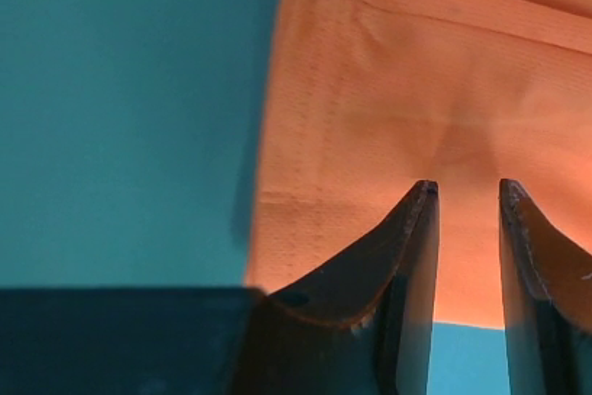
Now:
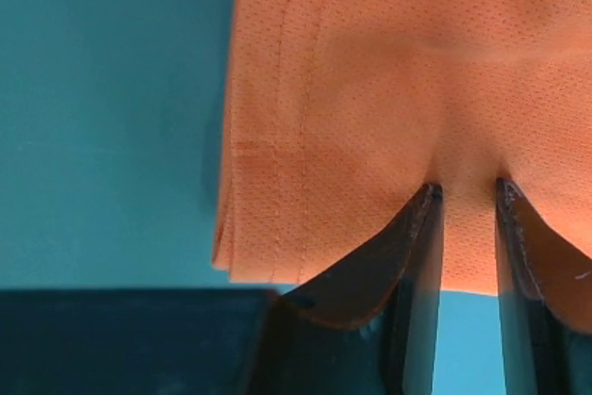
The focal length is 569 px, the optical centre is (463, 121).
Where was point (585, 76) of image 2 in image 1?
[557, 135]
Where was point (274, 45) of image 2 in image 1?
[300, 114]
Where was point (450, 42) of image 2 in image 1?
[443, 110]
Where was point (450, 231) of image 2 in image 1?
[446, 262]
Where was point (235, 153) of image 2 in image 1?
[263, 201]
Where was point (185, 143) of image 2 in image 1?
[224, 188]
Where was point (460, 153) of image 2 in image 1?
[453, 197]
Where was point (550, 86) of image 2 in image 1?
[528, 143]
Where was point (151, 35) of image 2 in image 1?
[201, 104]
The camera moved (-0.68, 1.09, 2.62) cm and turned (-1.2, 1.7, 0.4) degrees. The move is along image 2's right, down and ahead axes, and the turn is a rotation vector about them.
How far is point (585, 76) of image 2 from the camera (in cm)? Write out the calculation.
In image 1: (557, 135)
Lens distortion: small
Without the rotation = (557, 135) rotated by (1.2, -1.7, -0.4) degrees = (540, 122)
Disparity in y = 122 - 76 = 46 px
Pixels from centre = 122 - 121 = 1 px
Depth = (focal length * move down - pixels from centre * move ahead) / disparity = (569 * 1.09 - 1 * 2.62) / 46 = (620.21 - 2.62) / 46 = 617.59 / 46 = 13.4 cm
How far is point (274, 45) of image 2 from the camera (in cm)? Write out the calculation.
In image 1: (300, 114)
Lens distortion: small
Without the rotation = (300, 114) rotated by (1.2, -1.7, -0.4) degrees = (281, 103)
Disparity in y = 103 - 45 = 58 px
Pixels from centre = 103 - 121 = -18 px
Depth = (focal length * move down - pixels from centre * move ahead) / disparity = (569 * 1.09 - (-18) * 2.62) / 58 = (620.21 - (-47.16)) / 58 = 667.37 / 58 = 11.5 cm
